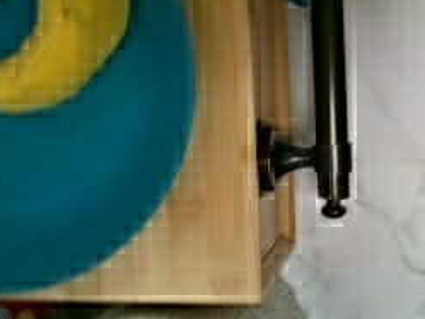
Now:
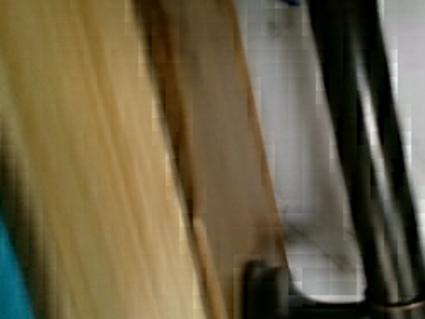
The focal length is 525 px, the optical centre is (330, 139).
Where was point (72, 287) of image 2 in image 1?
[200, 87]
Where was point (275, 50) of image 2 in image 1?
[305, 27]
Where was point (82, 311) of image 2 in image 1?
[202, 98]
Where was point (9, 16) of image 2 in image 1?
out of view
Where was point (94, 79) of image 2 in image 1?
[225, 5]
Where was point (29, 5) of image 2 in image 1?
out of view
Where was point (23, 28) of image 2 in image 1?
out of view
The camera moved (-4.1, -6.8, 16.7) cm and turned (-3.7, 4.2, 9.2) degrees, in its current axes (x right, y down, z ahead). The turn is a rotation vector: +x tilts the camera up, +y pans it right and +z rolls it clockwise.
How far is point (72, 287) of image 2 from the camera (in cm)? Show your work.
In image 1: (200, 87)
Lens distortion: small
With the camera's turn undone = (200, 87) rotated by (3.7, -4.2, -9.2) degrees = (148, 76)
Disparity in y = 76 − 287 = -211 px
Pixels from centre = 76 − 139 = -63 px
Depth = (focal length × move down − pixels from centre × move ahead) / disparity = (525 × (-6.8) − (-63) × 16.7) / (-211) = (-3570 − (-1052.1)) / (-211) = -2517.9 / (-211) = 11.9 cm
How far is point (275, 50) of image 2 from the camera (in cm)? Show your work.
In image 1: (305, 27)
Lens distortion: small
With the camera's turn undone = (305, 27) rotated by (3.7, -4.2, -9.2) degrees = (245, -1)
Disparity in y = -1 − 50 = -51 px
Pixels from centre = -1 − 139 = -140 px
Depth = (focal length × move down − pixels from centre × move ahead) / disparity = (525 × (-6.8) − (-140) × 16.7) / (-51) = (-3570 − (-2338)) / (-51) = -1232 / (-51) = 24.2 cm
